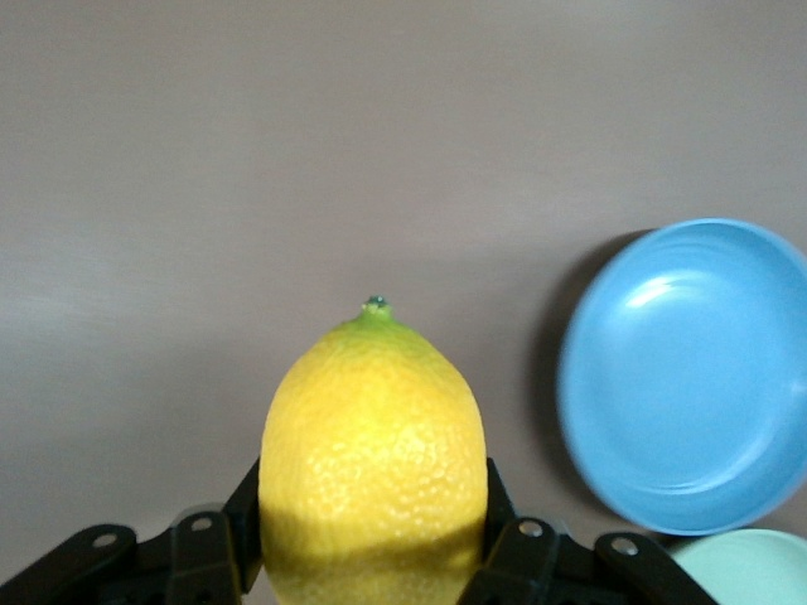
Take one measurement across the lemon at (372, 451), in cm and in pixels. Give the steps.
Physical size ≈ 6.0 cm
Edge pixels: (261, 451), (484, 451)
Apparent size = 484 - 261 = 223 px
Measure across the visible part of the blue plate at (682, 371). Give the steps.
Physical size ≈ 19.4 cm
Edge pixels: (682, 223), (682, 535)
Apparent size = 535 - 223 = 312 px
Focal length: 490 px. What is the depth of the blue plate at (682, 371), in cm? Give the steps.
Depth = focal length × physical size / apparent size = 490 × 19.4 / 312 = 30.5 cm
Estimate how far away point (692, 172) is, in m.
0.32
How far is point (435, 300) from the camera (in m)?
0.29
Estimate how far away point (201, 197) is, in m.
0.26
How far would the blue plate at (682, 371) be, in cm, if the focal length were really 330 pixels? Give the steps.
Depth = focal length × physical size / apparent size = 330 × 19.4 / 312 = 20.5 cm
